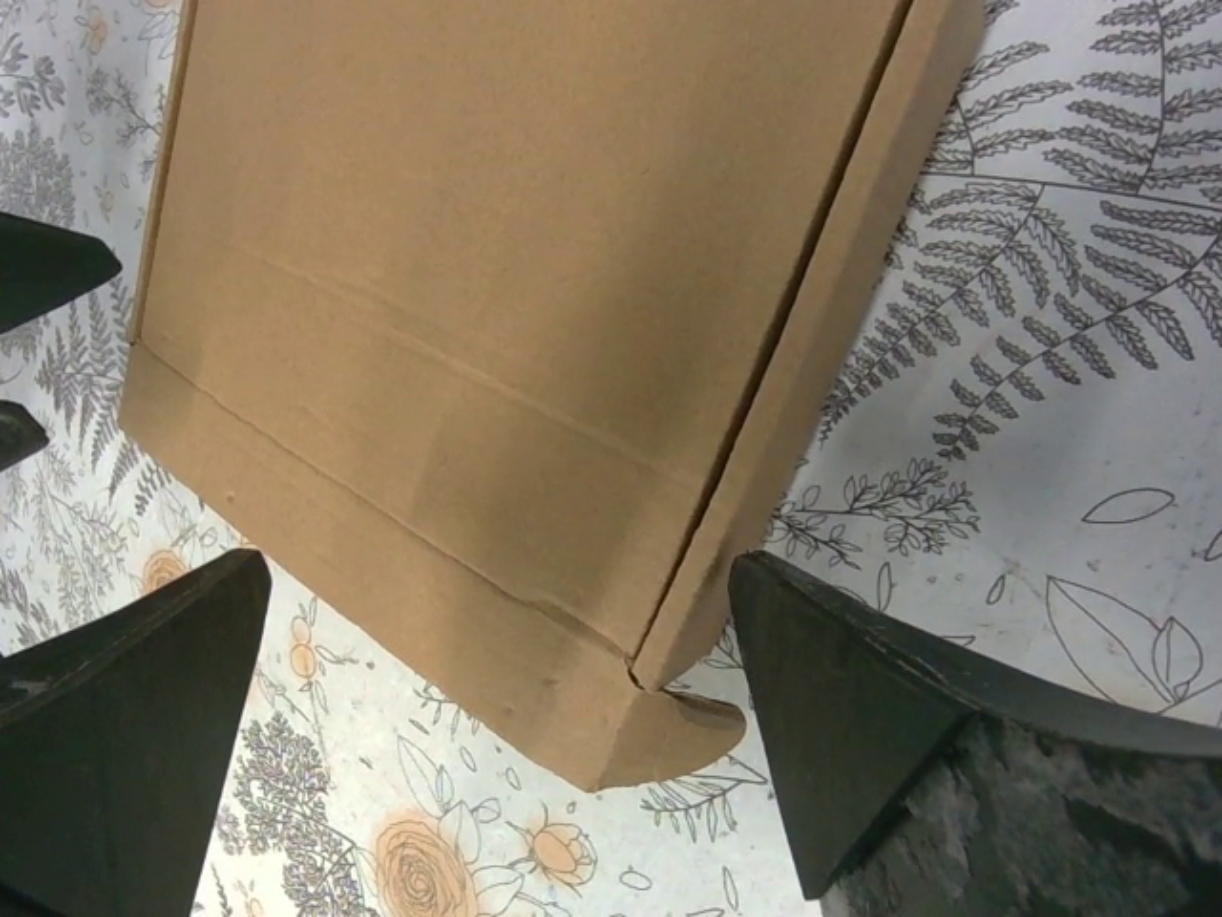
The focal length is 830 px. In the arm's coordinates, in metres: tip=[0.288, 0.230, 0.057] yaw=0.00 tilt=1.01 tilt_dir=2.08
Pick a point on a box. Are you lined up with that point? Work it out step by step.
Box: pixel (526, 211)
Spot straight below the gripper: (557, 556)
Offset right in the image ≈ -0.007 m
Offset up in the image ≈ 0.069 m
Image right, in the arm's axes = (cos(yaw), sin(yaw)) = (cos(0.00), sin(0.00)) = (1.000, 0.000)
Image up, in the arm's axes = (-sin(yaw), cos(yaw)) = (0.000, 1.000)
Move = offset right × image right + offset up × image up = -0.007 × (1.000, 0.000) + 0.069 × (0.000, 1.000) = (-0.007, 0.069) m
New position = tip + move = (0.288, 0.230) + (-0.007, 0.069) = (0.281, 0.299) m
Length of the move = √((-0.007)² + 0.069²) = 0.069 m
Lined up (within 0.02 m)? 0.069 ≥ 0.02, so no
